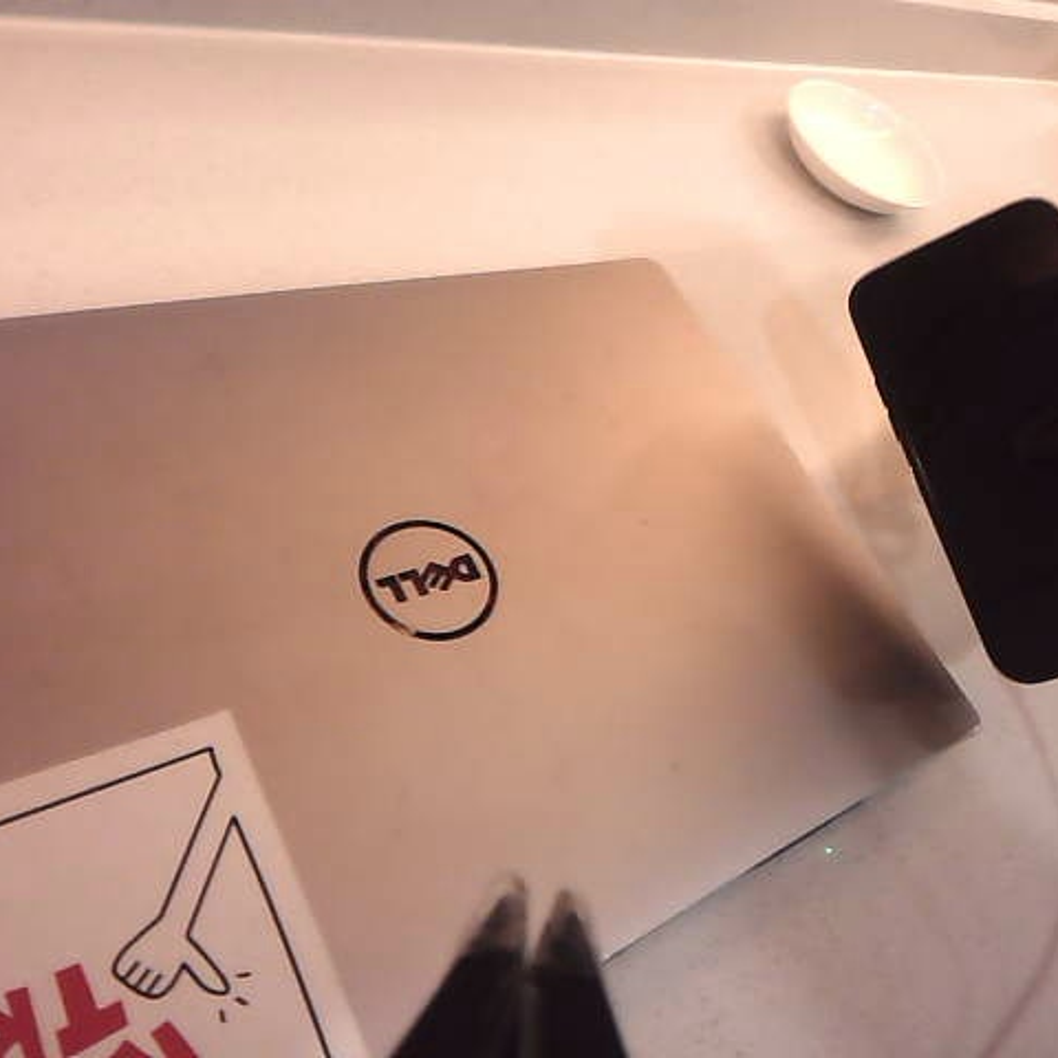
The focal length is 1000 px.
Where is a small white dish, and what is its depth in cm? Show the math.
Pixel: (860, 148)
Opposite edges: (789, 92), (928, 204)
Size in the image = √((928 - 789)² + (204 - 92)²) = 179 px
True size ≈ 9.9 cm
Depth = focal length · true size / size in the image = 1000 · 9.9 / 179 = 55.3 cm
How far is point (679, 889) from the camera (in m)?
0.27
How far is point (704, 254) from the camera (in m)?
0.47
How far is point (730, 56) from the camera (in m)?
0.58
